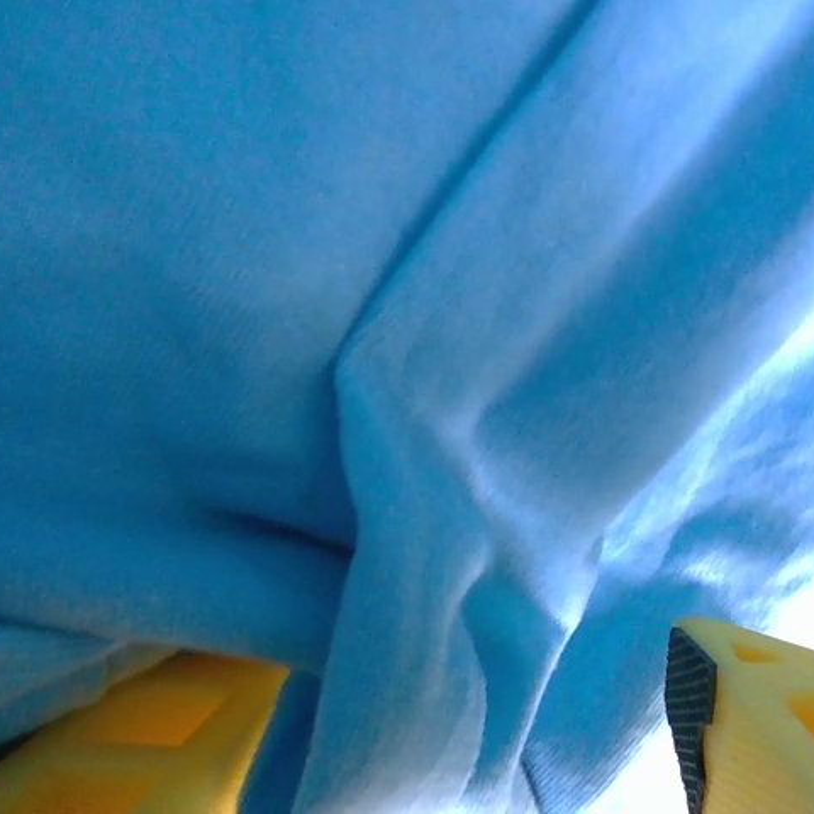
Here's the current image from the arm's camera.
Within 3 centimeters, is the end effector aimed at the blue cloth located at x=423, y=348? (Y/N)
N.
